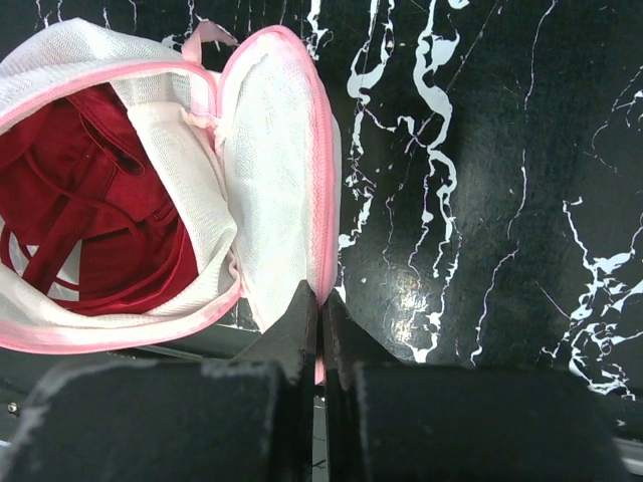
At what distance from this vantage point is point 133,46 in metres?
0.19

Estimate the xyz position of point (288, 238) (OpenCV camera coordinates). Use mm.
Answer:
(-19, -3, 199)

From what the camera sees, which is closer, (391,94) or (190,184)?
(190,184)

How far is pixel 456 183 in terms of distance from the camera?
243 millimetres

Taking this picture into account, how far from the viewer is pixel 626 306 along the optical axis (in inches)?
9.36

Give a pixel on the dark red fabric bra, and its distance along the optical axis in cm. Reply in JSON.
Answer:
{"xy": [90, 201], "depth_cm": 24.2}

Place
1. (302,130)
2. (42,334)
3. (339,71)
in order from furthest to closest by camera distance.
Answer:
(339,71) → (42,334) → (302,130)

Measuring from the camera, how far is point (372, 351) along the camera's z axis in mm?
84

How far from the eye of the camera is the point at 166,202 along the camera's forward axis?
0.26m

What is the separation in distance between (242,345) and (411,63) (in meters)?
0.21

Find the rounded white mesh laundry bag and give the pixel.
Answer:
(276, 191)

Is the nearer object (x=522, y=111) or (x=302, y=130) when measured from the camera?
(x=302, y=130)

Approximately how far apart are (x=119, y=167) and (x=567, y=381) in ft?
0.89

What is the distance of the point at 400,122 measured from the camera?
241mm

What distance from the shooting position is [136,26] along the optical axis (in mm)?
263

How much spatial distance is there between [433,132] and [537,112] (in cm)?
5.8

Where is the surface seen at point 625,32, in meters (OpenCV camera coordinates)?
(0.159, -0.113, 0.207)

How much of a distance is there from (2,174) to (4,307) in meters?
0.08

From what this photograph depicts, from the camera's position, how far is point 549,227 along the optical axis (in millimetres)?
237
